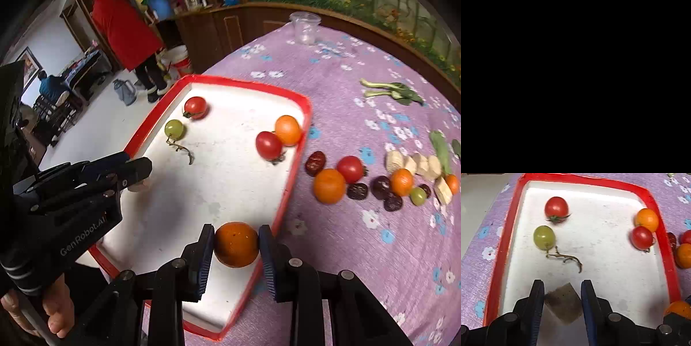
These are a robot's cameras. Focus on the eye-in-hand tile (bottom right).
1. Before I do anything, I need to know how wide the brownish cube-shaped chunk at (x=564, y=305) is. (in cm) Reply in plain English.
To fit around the brownish cube-shaped chunk at (x=564, y=305), the fingers should spread 2.3 centimeters.
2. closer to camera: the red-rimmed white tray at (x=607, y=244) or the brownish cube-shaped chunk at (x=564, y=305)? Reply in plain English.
Of the brownish cube-shaped chunk at (x=564, y=305) and the red-rimmed white tray at (x=607, y=244), the one nearer the lens is the brownish cube-shaped chunk.
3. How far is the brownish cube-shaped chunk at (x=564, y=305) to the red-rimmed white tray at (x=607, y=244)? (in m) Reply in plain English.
A straight line from the brownish cube-shaped chunk at (x=564, y=305) to the red-rimmed white tray at (x=607, y=244) would be 0.121 meters long.
